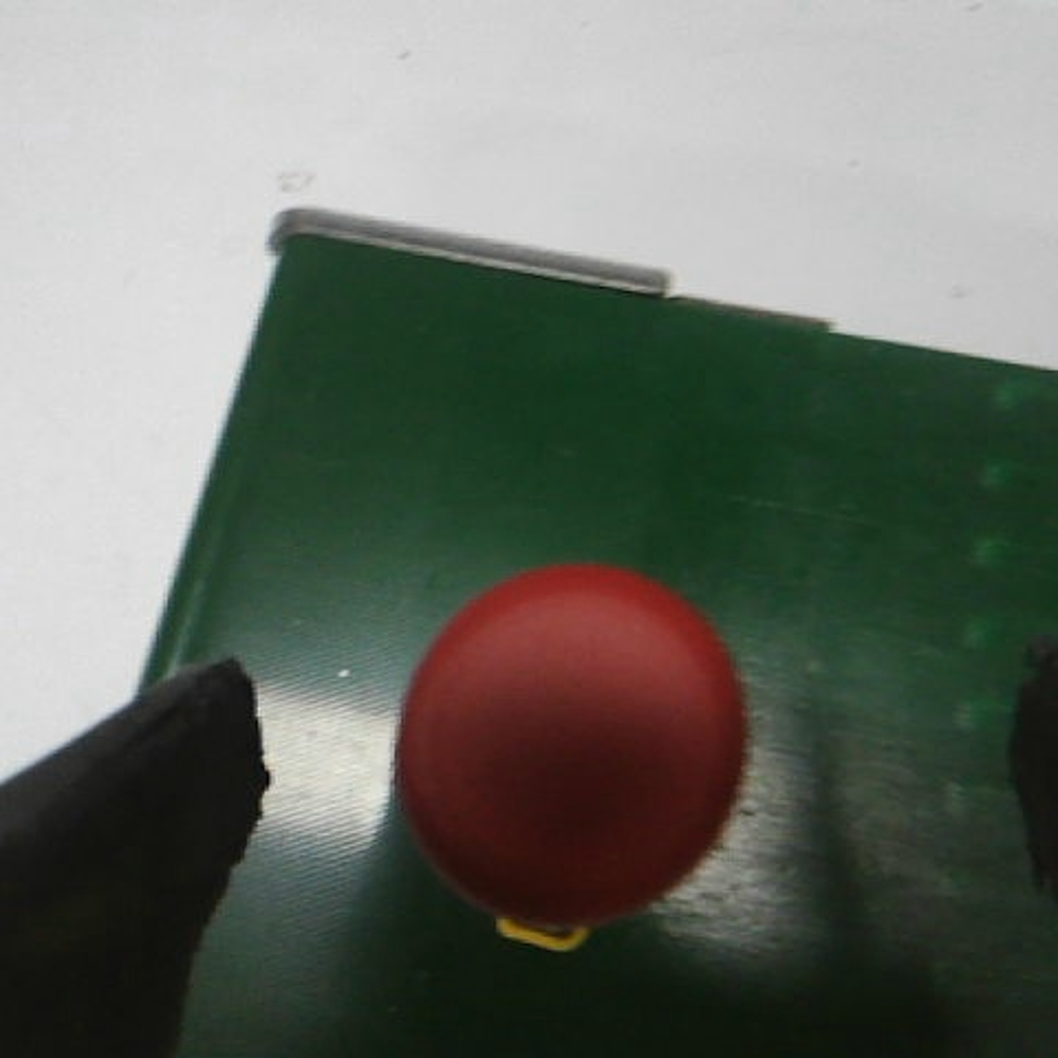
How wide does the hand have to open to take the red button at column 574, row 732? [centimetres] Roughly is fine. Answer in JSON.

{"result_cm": 4}

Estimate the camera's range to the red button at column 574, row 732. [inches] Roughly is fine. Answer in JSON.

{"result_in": 5}

